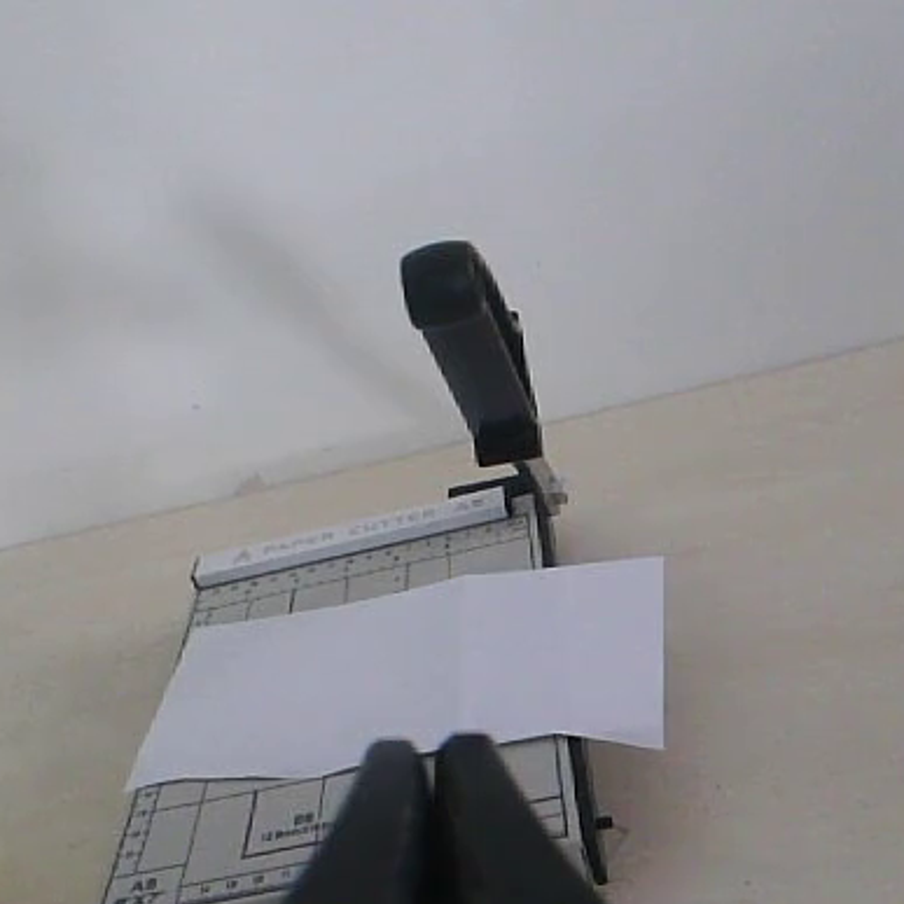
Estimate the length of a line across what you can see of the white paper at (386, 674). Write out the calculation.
Actual span ~ 21.8 cm
Endpoints: (166, 691), (662, 653)
Apparent span = sqrt((662 - 166)**2 + (691 - 653)**2) = 497 px
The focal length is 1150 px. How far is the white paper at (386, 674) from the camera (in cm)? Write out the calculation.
Depth = focal length * actual span / apparent span = 1150 * 21.8 / 497 = 50.4 cm
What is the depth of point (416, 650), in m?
0.485
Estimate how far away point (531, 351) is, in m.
0.667
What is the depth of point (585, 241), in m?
0.628
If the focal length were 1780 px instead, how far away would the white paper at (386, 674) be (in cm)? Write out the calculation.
Depth = focal length * actual span / apparent span = 1780 * 21.8 / 497 = 78.1 cm
